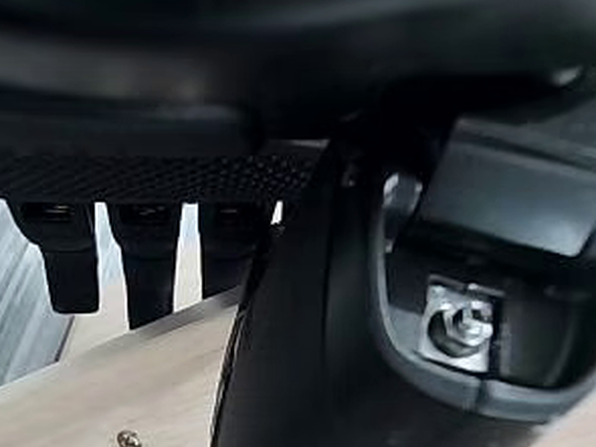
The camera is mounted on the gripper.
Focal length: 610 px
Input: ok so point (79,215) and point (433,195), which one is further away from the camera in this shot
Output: Point (79,215)
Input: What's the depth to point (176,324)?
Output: 6.2 inches
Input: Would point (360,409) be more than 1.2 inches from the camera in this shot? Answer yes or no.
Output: Yes
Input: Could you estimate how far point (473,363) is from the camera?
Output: 2.6 inches
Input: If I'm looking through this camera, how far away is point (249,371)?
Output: 3.3 inches
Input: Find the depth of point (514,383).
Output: 2.6 inches
